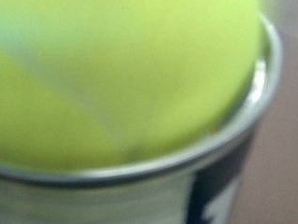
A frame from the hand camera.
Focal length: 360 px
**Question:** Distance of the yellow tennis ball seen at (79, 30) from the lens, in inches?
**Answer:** about 5.3 inches

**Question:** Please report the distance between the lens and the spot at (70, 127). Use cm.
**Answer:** about 12.9 centimetres

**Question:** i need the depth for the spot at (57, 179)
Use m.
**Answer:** about 0.087 metres

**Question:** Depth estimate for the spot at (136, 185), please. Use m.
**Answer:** about 0.093 metres

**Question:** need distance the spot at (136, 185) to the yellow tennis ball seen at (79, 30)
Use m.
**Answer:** about 0.069 metres

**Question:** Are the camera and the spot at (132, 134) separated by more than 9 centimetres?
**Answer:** yes

